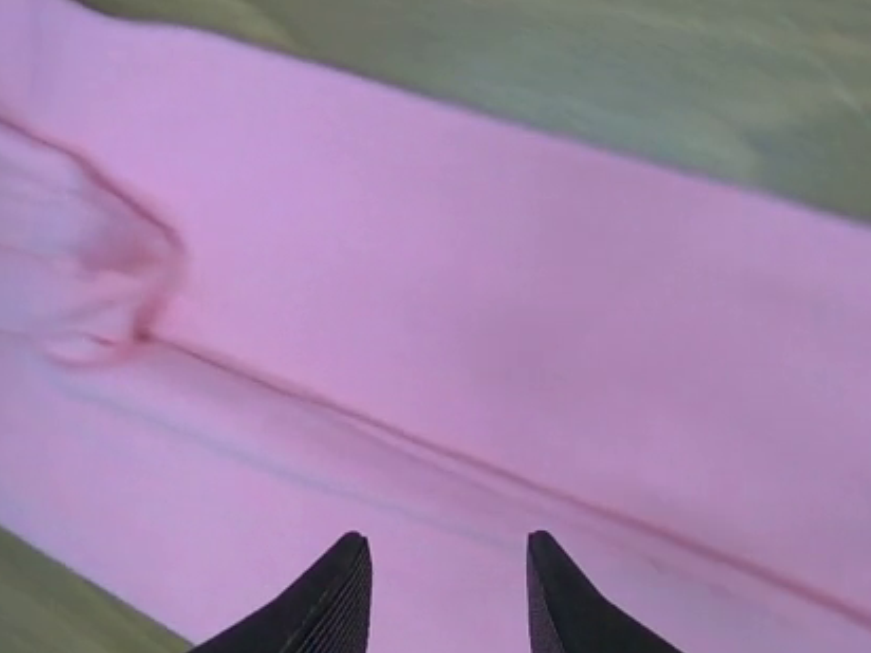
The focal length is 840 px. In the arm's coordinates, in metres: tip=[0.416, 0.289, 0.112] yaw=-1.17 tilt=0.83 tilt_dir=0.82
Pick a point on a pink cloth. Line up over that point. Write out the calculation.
Pink cloth: at (197, 303)
Where the gripper would land: (588, 470)
Offset right in the picture ~ -0.133 m
Offset up in the picture ~ 0.049 m
Picture right, in the arm's axes = (cos(yaw), sin(yaw)) = (cos(-1.17), sin(-1.17)) = (0.390, -0.921)
Picture up, in the arm's axes = (-sin(yaw), cos(yaw)) = (0.921, 0.390)
Move = offset right * picture right + offset up * picture up = -0.133 * (0.390, -0.921) + 0.049 * (0.921, 0.390) = (-0.007, 0.142) m
Goal = tip + move = (0.416, 0.289) + (-0.007, 0.142) = (0.409, 0.431) m
Length of the move = sqrt((-0.007)**2 + 0.142**2) = 0.142 m
Lined up before moving (within 0.02 m)? 0.142 >= 0.02, so no
